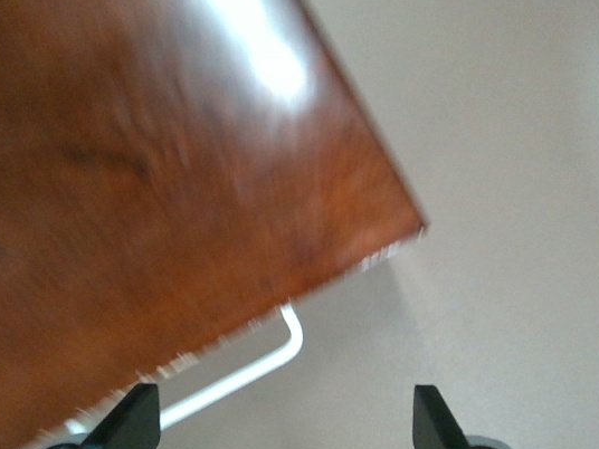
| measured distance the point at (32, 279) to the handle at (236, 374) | 25 cm. |
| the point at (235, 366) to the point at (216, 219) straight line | 25 cm. |
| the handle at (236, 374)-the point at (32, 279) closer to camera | The point at (32, 279). |
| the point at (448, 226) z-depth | 42 cm. |
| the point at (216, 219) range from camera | 22 cm. |
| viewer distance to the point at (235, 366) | 43 cm. |
